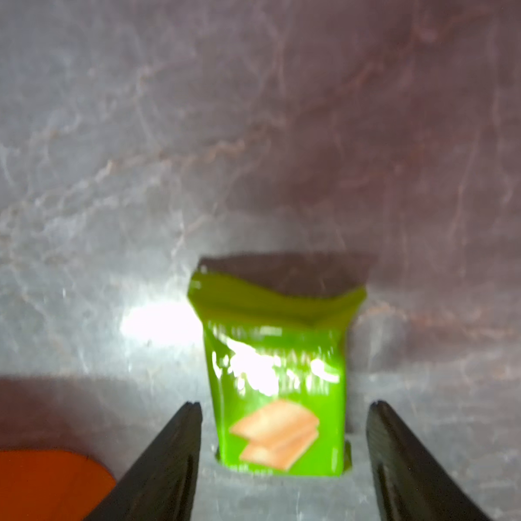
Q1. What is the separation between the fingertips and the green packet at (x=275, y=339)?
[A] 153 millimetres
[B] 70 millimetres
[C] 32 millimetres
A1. [C]

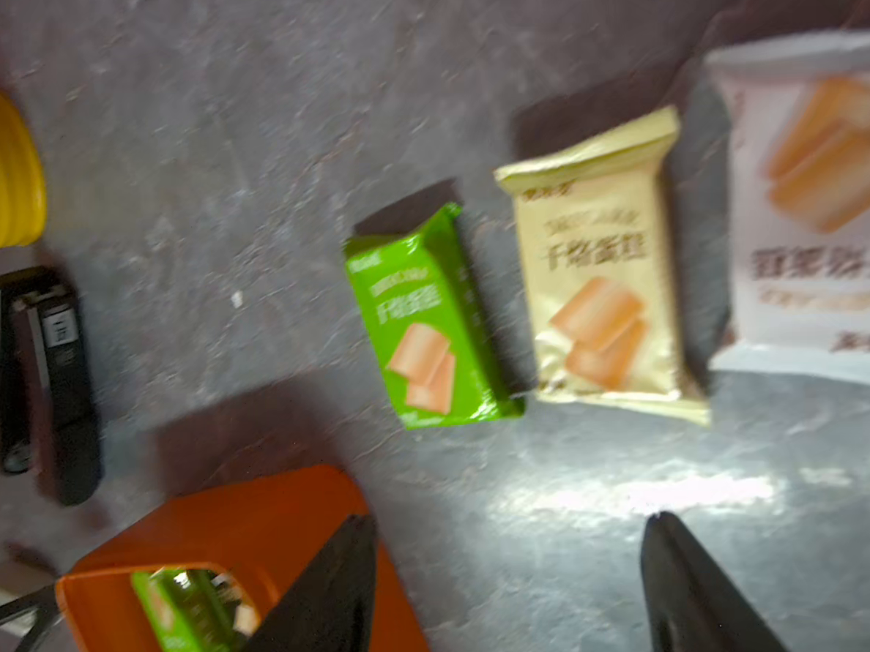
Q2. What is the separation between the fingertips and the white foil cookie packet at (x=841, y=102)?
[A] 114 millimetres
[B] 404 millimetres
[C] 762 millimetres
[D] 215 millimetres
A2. [A]

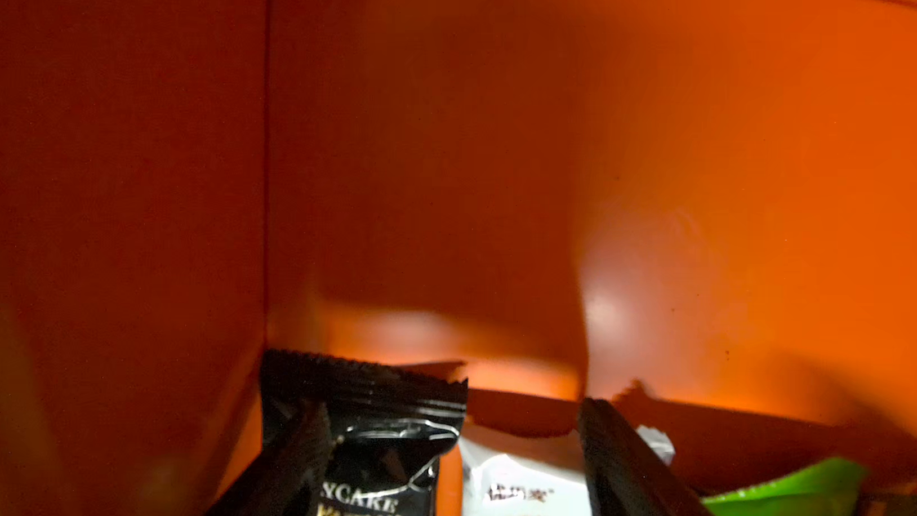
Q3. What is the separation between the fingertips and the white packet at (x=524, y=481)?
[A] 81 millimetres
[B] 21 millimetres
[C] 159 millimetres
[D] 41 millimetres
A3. [B]

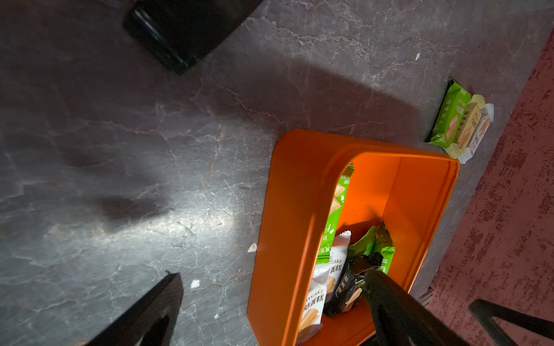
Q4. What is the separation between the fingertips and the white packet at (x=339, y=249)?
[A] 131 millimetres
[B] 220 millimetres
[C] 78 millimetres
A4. [A]

